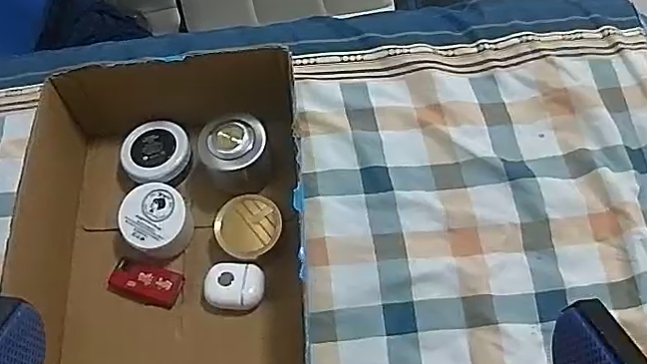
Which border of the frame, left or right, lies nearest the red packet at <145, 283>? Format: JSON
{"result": "left"}
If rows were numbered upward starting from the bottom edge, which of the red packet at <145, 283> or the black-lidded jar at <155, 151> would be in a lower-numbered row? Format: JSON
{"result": "the red packet"}
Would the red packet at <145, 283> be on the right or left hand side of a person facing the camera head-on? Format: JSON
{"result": "right"}
